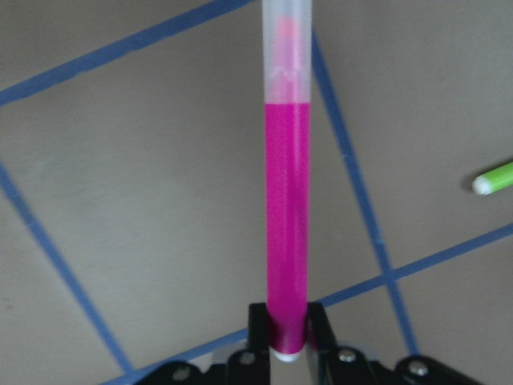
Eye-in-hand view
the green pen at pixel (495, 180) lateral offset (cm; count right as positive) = 16.9
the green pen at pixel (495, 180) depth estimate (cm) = 28.4
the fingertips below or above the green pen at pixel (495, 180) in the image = below
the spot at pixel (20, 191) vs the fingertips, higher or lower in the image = higher
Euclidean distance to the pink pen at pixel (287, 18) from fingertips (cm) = 12.0
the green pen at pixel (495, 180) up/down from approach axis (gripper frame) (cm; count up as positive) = 5.3
